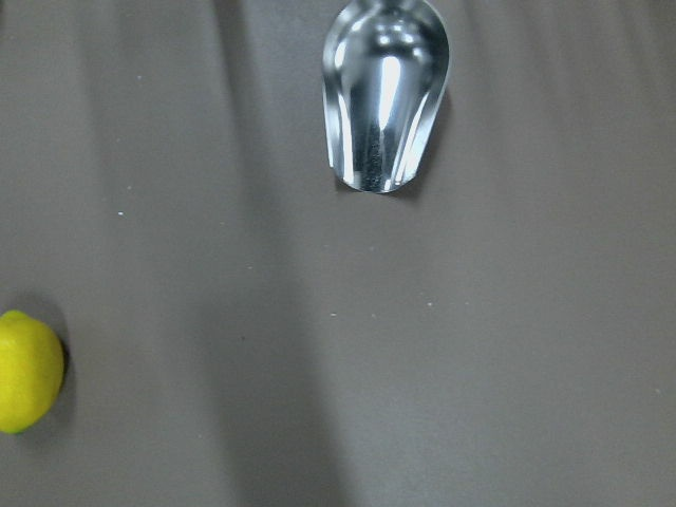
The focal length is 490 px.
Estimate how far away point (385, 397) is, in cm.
39.4
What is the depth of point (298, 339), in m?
0.401
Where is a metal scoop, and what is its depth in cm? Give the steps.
Position in the image: (386, 48)
Edge pixels: (324, 96), (440, 96)
Size in pixels = 440 - 324 = 116 px
Physical size ~ 9.1 cm
Distance = focal length * physical size / size in pixels = 490 * 9.1 / 116 = 38.4 cm
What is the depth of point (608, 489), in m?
0.381
